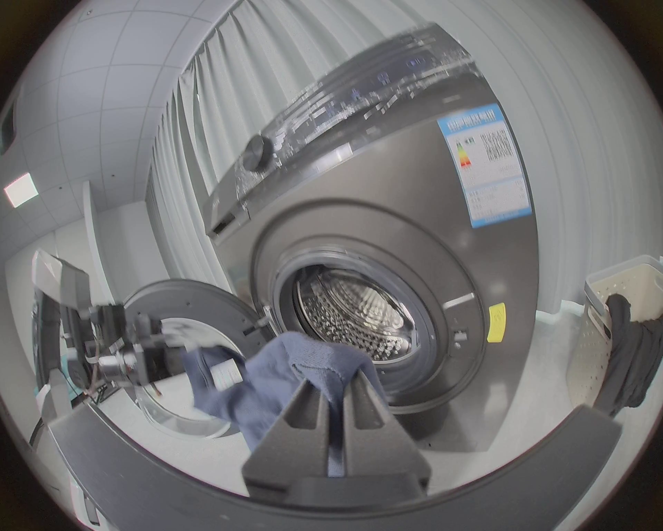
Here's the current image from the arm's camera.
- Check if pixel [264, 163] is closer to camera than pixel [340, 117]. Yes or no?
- No
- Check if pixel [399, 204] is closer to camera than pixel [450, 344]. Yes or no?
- Yes
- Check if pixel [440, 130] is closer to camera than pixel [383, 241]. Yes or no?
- Yes
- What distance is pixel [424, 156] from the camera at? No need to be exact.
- 150 millimeters
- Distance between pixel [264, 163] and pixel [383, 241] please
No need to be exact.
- 204 millimeters
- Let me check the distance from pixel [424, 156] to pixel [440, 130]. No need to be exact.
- 32 millimeters
